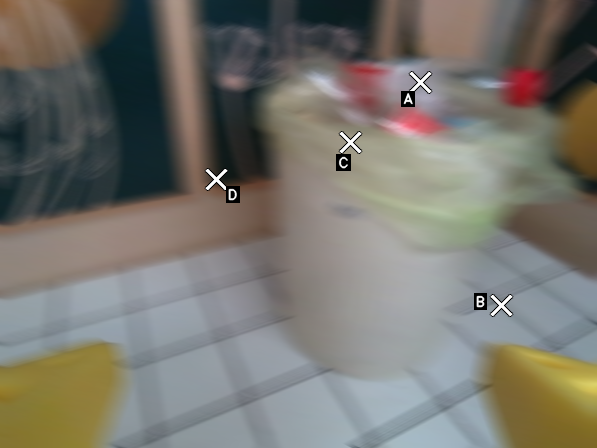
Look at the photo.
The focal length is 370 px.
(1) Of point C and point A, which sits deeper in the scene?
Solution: Point A.
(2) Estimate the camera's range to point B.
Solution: 0.553 m.
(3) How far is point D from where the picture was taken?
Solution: 0.610 m.
